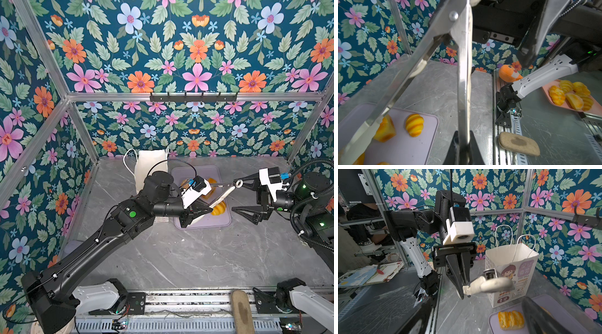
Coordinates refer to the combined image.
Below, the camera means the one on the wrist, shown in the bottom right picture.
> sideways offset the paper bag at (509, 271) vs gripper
145 millimeters to the right
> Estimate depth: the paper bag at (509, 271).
393 millimeters
